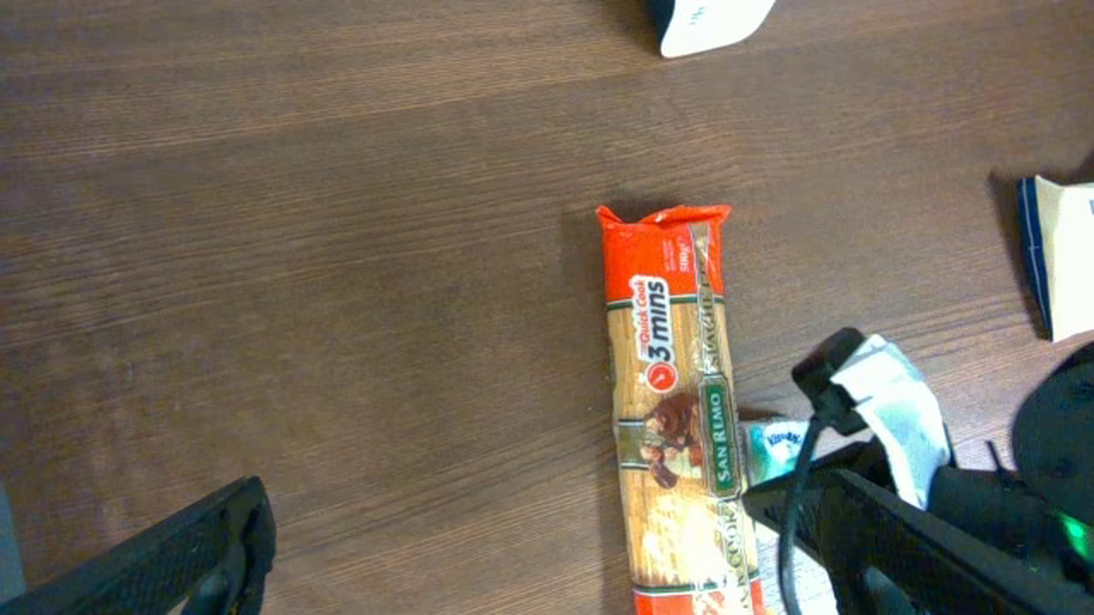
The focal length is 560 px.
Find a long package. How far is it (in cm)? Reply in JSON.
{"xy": [681, 477], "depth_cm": 34.9}
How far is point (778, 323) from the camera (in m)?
0.42
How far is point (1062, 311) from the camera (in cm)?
46.3
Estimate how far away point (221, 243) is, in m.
0.35
